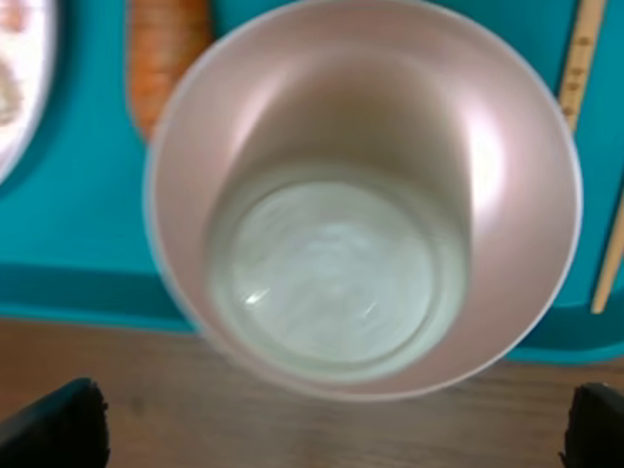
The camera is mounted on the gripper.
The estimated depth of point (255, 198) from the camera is 12.9 cm.
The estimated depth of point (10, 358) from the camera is 25.5 cm.
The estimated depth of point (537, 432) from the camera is 23.1 cm.
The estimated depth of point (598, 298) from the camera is 19.7 cm.
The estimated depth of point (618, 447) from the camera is 7.8 cm.
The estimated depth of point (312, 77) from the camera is 14.2 cm.
